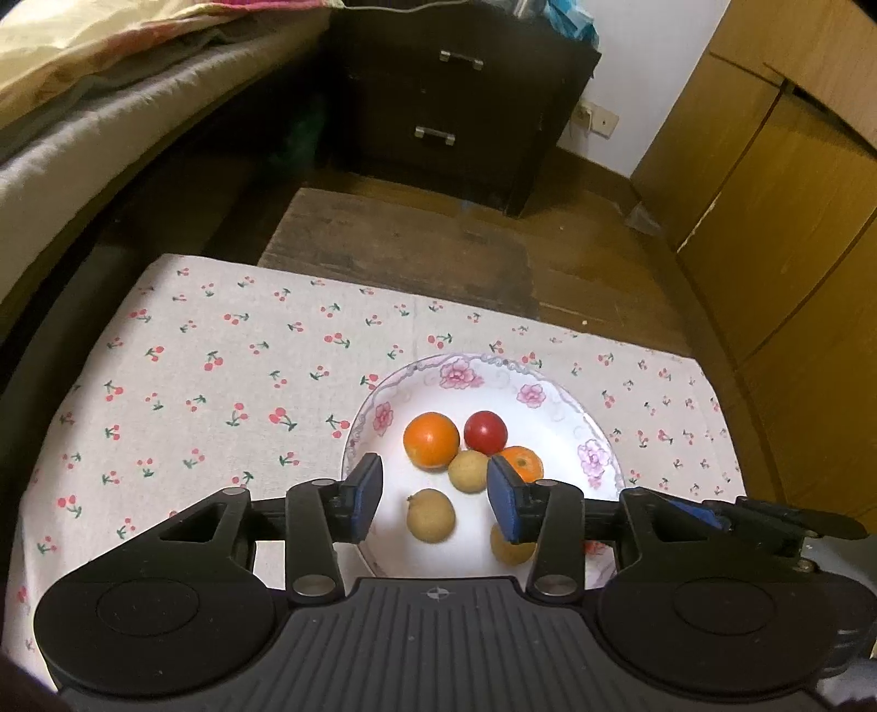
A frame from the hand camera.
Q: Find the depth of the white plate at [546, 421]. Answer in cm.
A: roughly 29.1 cm
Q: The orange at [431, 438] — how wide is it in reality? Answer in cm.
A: roughly 3.4 cm
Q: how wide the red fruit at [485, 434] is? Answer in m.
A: roughly 0.029 m
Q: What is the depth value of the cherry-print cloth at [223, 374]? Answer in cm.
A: roughly 25.5 cm
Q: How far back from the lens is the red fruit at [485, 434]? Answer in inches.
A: roughly 10.0 in
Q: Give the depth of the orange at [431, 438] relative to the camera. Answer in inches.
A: roughly 9.3 in
